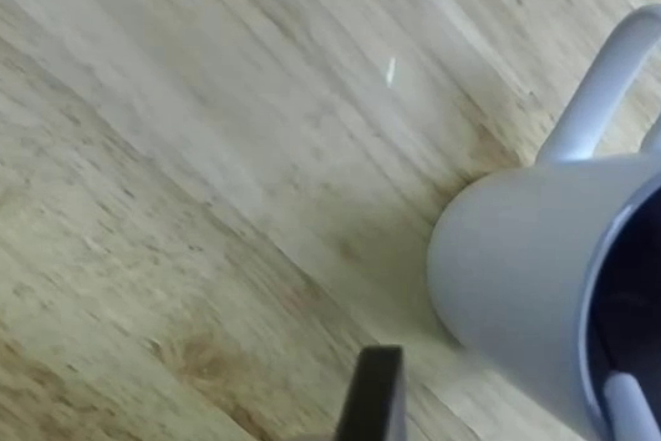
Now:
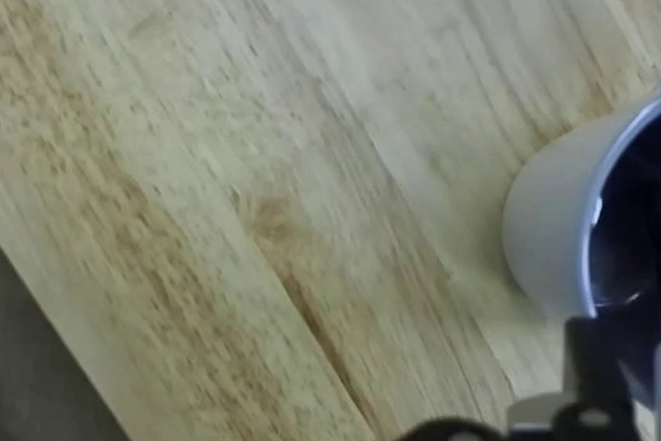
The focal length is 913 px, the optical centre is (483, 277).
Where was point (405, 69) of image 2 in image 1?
[291, 166]
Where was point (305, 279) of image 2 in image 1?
[252, 404]
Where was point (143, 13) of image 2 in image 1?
out of view
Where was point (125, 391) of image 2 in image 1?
out of view
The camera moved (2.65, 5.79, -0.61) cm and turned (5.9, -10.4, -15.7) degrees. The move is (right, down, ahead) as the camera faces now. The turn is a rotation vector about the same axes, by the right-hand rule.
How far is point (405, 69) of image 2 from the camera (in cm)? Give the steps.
Same point in image 1: (291, 166)
Lens distortion: small
Without the rotation = (291, 166) rotated by (-5.9, 10.4, 15.7) degrees = (482, 237)
Parallax in y = 237 - 69 = 168 px
Pixels from centre = 237 - 277 = -40 px
Depth = (focal length * move down - pixels from centre * move ahead) / parallax = (913 * 5.79 - (-40) * (-0.61)) / 168 = (5286.27 - 24.4) / 168 = 5261.87 / 168 = 31.3 cm
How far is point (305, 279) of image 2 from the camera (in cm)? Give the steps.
Same point in image 1: (252, 404)
Lens distortion: small
Without the rotation = (252, 404) rotated by (-5.9, 10.4, 15.7) degrees = (380, 451)
Parallax in y = 451 - 279 = 172 px
Pixels from centre = 451 - 277 = 174 px
Depth = (focal length * move down - pixels from centre * move ahead) / parallax = (913 * 5.79 - 174 * (-0.61)) / 172 = (5286.27 - (-106.14)) / 172 = 5392.41 / 172 = 31.4 cm
